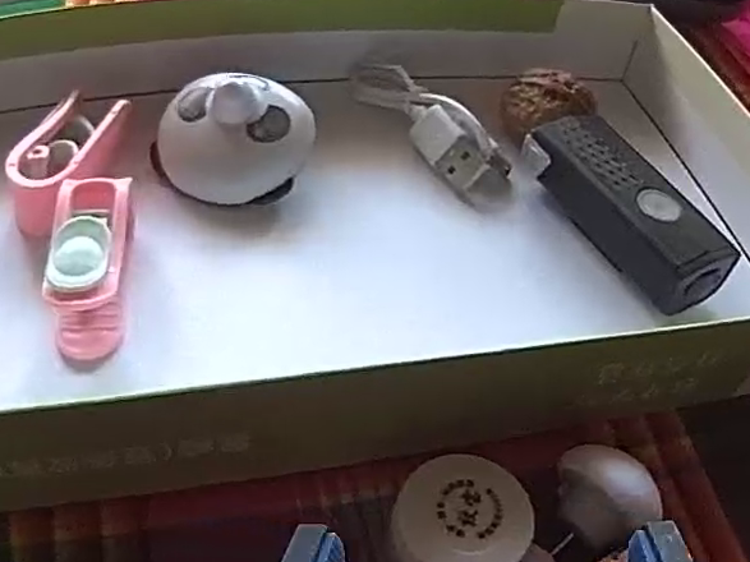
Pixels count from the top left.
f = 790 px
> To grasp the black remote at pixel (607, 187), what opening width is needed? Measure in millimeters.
27 millimeters
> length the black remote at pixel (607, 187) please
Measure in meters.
0.07 meters
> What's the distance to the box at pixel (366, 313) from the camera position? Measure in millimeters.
192 millimeters
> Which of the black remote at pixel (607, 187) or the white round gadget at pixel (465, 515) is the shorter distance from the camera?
The white round gadget
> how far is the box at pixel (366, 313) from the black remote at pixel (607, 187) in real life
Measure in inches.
3 inches
